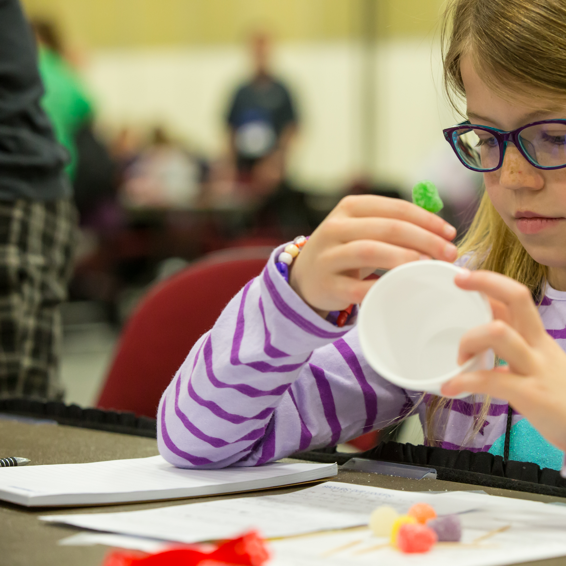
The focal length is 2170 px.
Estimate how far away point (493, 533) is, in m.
1.293
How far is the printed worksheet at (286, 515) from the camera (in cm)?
132.5
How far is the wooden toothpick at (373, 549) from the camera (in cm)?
126.4
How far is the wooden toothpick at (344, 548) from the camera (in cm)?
126.0
